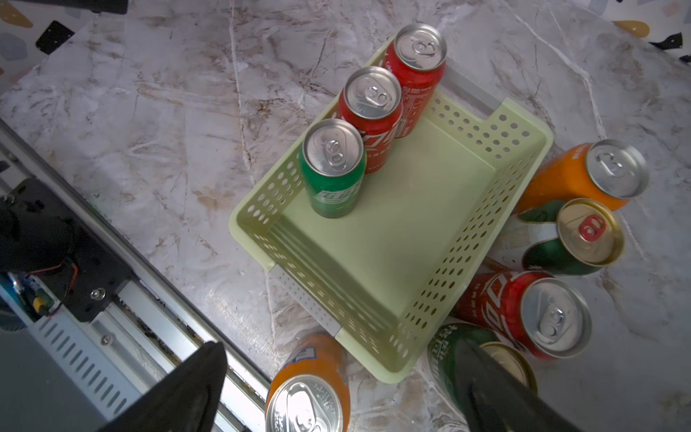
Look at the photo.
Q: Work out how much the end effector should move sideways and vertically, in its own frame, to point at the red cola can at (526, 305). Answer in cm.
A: 14.6 cm right, 5.7 cm down
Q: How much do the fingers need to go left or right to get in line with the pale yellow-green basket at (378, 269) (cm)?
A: 4.5 cm right
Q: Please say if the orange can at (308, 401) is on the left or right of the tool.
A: Left
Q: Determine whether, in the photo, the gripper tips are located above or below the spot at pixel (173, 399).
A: Above
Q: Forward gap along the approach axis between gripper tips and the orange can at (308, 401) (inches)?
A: Around 1.4 in
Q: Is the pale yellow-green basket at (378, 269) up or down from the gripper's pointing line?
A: Down
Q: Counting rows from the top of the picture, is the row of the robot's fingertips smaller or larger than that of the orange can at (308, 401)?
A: Smaller
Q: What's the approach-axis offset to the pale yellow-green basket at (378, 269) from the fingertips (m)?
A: Around 0.182 m
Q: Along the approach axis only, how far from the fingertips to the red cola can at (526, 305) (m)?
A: Around 0.080 m
